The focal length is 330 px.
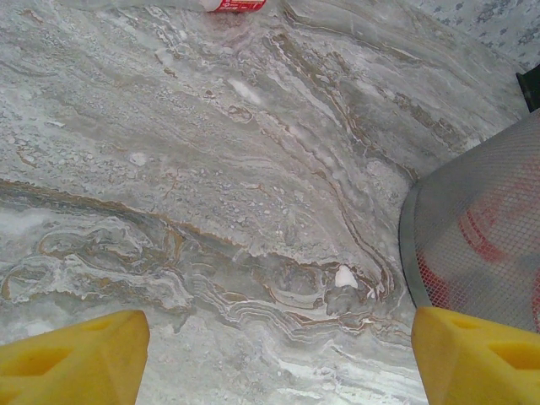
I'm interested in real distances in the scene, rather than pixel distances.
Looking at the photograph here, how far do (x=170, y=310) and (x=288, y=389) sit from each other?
9.3cm

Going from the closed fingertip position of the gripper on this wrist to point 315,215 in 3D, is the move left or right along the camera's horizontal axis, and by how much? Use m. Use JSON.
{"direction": "right", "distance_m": 0.033}

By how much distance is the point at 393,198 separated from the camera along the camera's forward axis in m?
0.32

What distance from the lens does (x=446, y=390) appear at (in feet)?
0.25

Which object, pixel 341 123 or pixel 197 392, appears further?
pixel 341 123

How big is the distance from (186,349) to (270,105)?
20.8 cm

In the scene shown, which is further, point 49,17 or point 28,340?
point 49,17

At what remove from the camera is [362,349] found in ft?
0.81

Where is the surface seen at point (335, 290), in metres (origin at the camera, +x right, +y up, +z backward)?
(0.047, -0.068, -0.256)

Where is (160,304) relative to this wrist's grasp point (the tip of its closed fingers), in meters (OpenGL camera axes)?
(-0.070, -0.026, -0.107)

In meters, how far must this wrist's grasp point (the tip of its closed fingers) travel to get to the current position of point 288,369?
0.15

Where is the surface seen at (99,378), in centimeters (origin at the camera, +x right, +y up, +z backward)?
(-3.7, -3.7, -7.0)

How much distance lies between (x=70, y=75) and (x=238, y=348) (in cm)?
21.6

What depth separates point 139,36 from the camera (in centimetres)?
26.2

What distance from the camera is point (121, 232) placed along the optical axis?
0.672 ft

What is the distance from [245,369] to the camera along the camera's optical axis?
0.21 m

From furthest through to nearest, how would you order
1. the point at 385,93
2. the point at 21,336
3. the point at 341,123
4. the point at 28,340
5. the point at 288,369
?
the point at 385,93
the point at 341,123
the point at 288,369
the point at 21,336
the point at 28,340

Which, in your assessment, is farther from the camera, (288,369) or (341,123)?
(341,123)

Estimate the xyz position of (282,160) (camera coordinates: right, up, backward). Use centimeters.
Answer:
(0.7, 3.6, -28.0)

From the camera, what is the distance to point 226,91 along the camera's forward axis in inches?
11.02

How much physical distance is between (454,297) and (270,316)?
150 mm

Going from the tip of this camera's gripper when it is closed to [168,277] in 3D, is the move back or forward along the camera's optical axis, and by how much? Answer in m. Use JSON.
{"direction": "forward", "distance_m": 0.114}

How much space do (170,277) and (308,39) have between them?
0.936ft

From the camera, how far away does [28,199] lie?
18.9cm

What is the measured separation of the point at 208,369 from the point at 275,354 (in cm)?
4.5

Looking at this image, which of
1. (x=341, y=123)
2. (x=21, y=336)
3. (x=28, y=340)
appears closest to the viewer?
(x=28, y=340)

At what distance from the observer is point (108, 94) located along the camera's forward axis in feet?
0.77
